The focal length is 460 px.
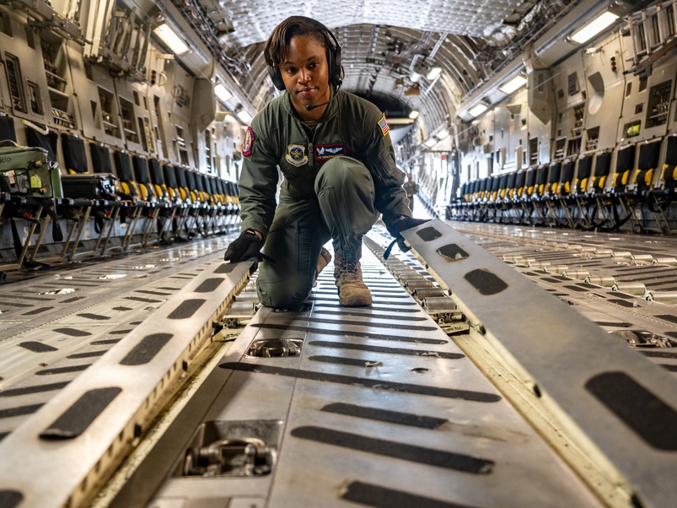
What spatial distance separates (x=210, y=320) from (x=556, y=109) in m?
13.0

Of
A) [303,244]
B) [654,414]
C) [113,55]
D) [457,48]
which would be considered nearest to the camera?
[654,414]

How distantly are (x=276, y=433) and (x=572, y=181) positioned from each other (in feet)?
38.2

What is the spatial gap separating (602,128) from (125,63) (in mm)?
9949

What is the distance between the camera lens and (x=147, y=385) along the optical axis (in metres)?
1.10

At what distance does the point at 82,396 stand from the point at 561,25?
1174 centimetres

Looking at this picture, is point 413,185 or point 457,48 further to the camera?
point 457,48

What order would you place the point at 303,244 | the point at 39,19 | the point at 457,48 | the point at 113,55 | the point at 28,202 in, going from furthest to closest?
the point at 457,48
the point at 113,55
the point at 39,19
the point at 28,202
the point at 303,244

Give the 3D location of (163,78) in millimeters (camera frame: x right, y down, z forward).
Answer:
(-4109, -4117, 10775)

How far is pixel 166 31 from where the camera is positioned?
30.4 feet

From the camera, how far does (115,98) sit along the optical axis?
347 inches

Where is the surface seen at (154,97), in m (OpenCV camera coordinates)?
(-4.28, -3.64, 10.65)

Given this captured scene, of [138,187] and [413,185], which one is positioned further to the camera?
[138,187]

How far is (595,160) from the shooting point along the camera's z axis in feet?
32.4

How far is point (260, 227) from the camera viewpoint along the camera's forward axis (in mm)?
2394

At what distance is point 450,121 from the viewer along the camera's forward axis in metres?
18.7

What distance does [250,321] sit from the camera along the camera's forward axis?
2347mm

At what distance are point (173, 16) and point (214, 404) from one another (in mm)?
10166

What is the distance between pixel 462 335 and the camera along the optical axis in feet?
7.47

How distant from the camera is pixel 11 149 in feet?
14.9

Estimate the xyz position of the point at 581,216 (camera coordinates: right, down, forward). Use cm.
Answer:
(583, -91, 1119)

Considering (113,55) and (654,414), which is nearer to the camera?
(654,414)

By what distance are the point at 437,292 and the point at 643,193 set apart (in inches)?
273
